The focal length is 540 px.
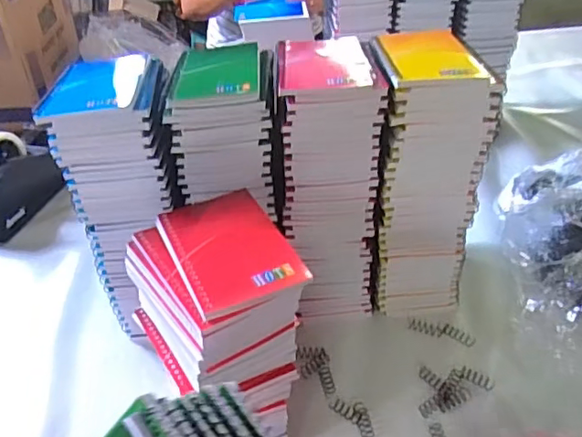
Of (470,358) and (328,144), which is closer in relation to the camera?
(328,144)

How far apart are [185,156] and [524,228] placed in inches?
16.02

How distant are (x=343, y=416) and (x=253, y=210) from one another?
22.3cm

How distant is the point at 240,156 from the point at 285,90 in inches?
2.97

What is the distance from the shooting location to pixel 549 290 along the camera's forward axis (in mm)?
514

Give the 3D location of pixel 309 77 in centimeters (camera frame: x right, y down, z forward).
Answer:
(1.6, -12.6, 48.5)

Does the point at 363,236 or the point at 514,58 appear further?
the point at 514,58

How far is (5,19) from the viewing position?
2.945 feet

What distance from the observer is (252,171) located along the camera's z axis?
0.513 meters

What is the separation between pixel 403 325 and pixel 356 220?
0.152 metres

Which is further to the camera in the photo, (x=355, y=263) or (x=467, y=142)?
(x=355, y=263)

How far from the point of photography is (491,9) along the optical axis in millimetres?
817

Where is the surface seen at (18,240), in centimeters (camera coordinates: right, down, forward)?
(-38.5, 3.2, 76.2)

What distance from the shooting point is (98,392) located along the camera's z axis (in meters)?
0.569

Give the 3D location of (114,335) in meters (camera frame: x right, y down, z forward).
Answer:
(-0.205, 0.136, 0.628)

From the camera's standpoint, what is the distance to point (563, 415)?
506 millimetres

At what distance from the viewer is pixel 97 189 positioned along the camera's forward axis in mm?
508

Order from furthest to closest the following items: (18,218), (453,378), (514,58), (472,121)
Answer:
(514,58) > (18,218) > (453,378) > (472,121)

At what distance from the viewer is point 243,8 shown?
1027mm

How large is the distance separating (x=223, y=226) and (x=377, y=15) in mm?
524

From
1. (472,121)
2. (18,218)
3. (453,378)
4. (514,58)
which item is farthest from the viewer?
(514,58)

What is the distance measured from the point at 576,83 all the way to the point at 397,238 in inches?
28.82

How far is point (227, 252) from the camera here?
40.7 centimetres
